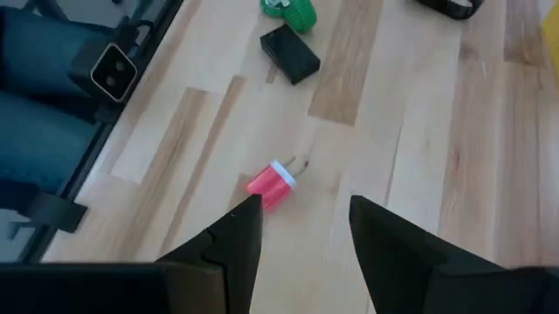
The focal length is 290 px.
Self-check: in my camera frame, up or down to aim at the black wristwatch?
up
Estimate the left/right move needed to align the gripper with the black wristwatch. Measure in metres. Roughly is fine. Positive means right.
+0.19
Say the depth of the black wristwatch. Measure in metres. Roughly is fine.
0.30
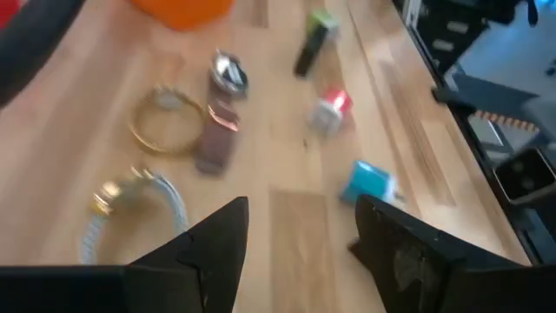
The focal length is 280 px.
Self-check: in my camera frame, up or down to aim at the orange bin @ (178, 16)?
up
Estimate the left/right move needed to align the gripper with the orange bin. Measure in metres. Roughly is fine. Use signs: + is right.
-0.11
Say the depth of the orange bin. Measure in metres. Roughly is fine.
0.28
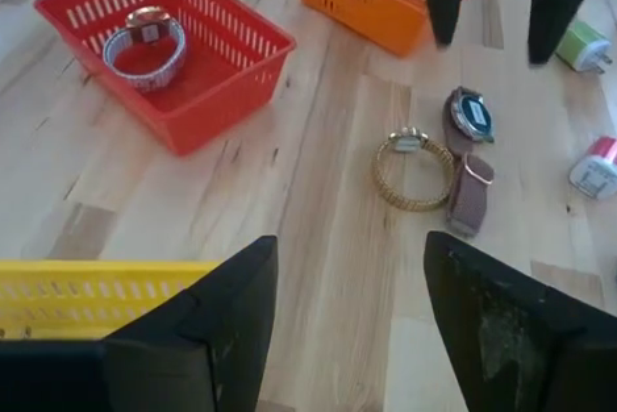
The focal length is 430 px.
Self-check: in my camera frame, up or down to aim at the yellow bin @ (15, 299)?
down
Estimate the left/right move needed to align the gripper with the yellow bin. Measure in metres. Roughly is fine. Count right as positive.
-0.15
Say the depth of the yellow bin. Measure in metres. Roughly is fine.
0.20
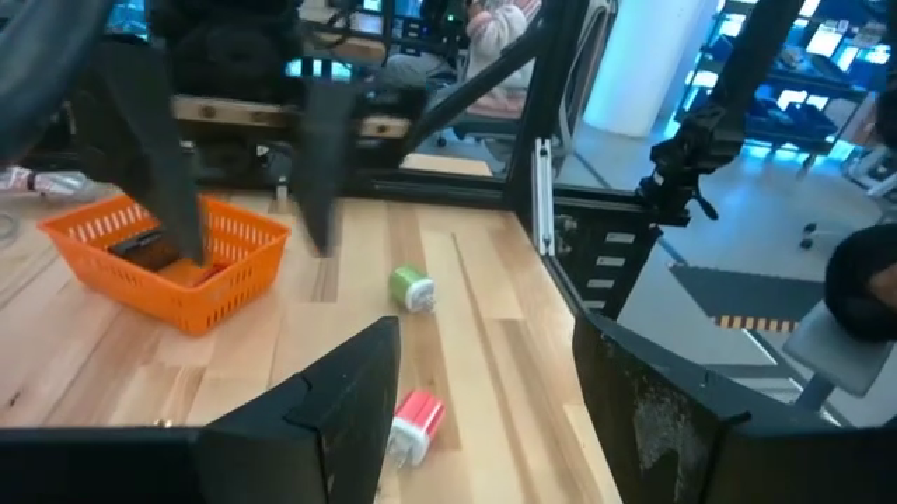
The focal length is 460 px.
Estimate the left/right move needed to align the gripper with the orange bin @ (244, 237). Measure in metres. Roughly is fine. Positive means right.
-0.20
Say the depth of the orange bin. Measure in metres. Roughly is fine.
0.41
